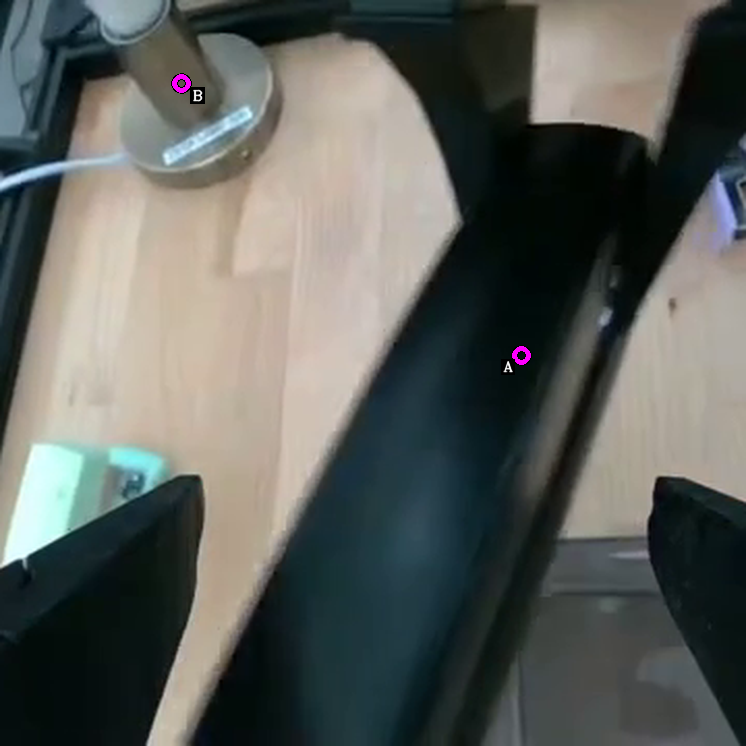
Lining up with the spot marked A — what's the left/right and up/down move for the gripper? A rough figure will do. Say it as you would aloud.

Two centimetres right, two centimetres up.

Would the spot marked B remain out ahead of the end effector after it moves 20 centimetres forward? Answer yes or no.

Yes.

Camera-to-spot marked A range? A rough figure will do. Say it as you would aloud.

Eleven centimetres.

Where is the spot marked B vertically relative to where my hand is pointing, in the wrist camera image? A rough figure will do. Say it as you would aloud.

Eight centimetres up.

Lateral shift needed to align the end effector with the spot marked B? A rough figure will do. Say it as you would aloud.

Ten centimetres left.

